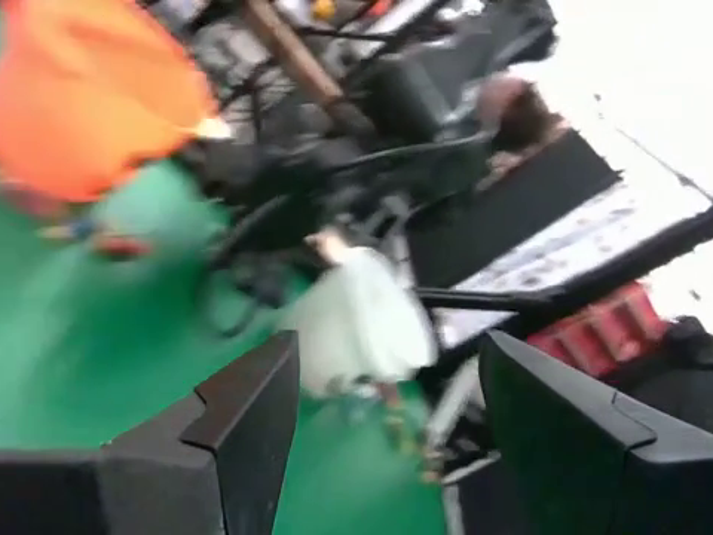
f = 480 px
Query: Determine whether the spot at pixel [170, 341] or the spot at pixel [578, 86] is closer to the camera.
(A) the spot at pixel [170, 341]
(B) the spot at pixel [578, 86]
Result: (A) the spot at pixel [170, 341]
Query: What depth would a depth sensor at the camera report for the spot at pixel [551, 448]?
(A) 17.0 centimetres
(B) 7.5 centimetres
(C) 11.3 centimetres
(D) 25.5 centimetres
Result: (B) 7.5 centimetres
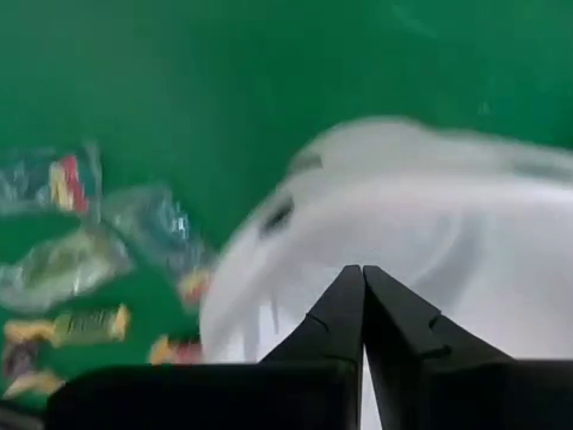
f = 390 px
Query: What depth would a depth sensor at the camera report for the spot at pixel [429, 314]?
(A) 4.6 centimetres
(B) 7.2 centimetres
Result: (B) 7.2 centimetres
